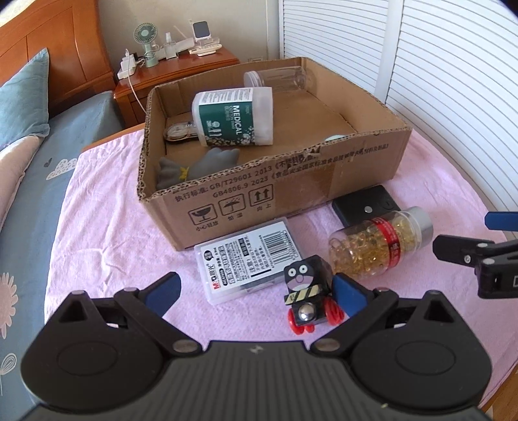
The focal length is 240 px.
In OpenGL-style texture coordinates with v = 0 at the bottom of the image, which has the smaller v, the pill bottle at (x=379, y=246) or the grey toy at (x=197, y=167)? -> The pill bottle.
Would the toy car at (x=309, y=295) need a longer hook than the medical jar at (x=233, y=118) to pull it in to the camera? -> No.
